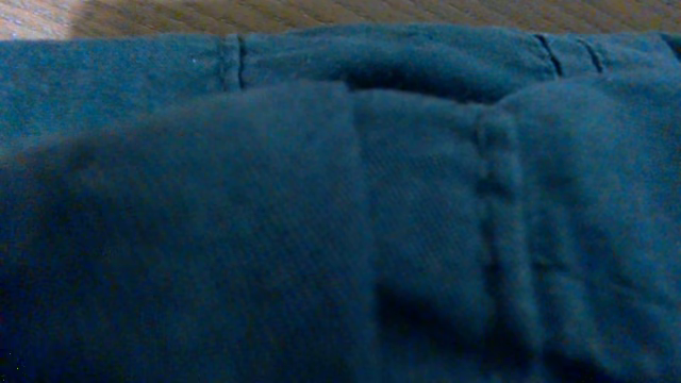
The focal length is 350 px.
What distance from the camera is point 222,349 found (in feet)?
0.18

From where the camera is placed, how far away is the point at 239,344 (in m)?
0.06

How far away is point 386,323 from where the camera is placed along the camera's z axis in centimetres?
6.7
